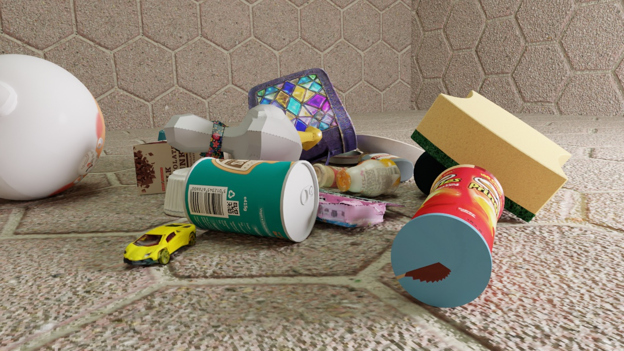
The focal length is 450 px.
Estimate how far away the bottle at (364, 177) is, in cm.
74.7
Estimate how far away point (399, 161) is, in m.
0.909
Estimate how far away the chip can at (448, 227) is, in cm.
46.0
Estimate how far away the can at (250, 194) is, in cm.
57.6
